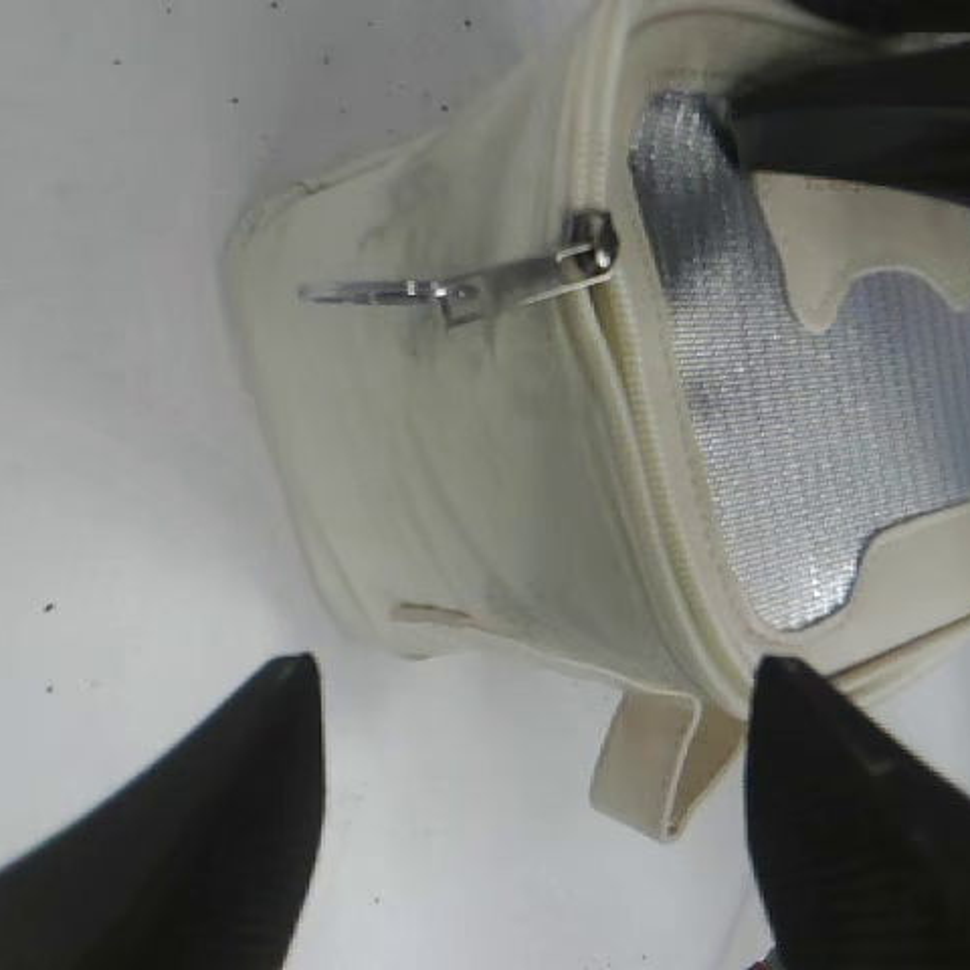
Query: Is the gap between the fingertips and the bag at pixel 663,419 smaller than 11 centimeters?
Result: Yes.
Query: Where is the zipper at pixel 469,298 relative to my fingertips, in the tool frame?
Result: Left 1.0 centimeters, then up 4.0 centimeters, then forward 6.5 centimeters.
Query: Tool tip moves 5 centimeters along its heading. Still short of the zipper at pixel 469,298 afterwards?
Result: Yes.
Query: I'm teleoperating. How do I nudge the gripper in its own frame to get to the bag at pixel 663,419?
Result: Right 2.1 centimeters, then up 2.4 centimeters, then forward 5.0 centimeters.
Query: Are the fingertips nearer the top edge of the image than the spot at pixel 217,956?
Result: Yes.
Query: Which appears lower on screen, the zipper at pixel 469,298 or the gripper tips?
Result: The gripper tips.
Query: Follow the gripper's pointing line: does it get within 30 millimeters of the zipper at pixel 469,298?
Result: No.
